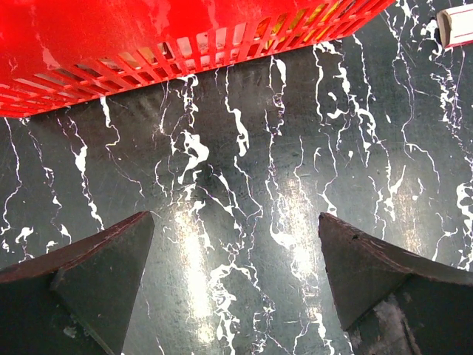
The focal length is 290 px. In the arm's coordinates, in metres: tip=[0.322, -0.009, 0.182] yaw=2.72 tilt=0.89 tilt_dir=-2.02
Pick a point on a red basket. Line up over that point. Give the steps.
Red basket: pixel (71, 52)
Going straight down, the gripper lands at: (229, 200)
Offset right in the image ≈ -0.106 m
Offset up in the image ≈ 0.102 m
Image right, in the arm's axes = (cos(yaw), sin(yaw)) = (cos(2.72), sin(2.72)) = (-0.912, 0.409)
Image up, in the arm's axes = (-sin(yaw), cos(yaw)) = (-0.409, -0.912)
Move = offset right · image right + offset up · image up = -0.106 · (-0.912, 0.409) + 0.102 · (-0.409, -0.912) = (0.055, -0.136) m
Target = tip + move = (0.322, -0.009) + (0.055, -0.136) = (0.377, -0.145) m
Distance to move = √(0.055² + (-0.136)²) = 0.147 m
Lined up already (within 0.02 m)? 0.147 ≥ 0.02, so no
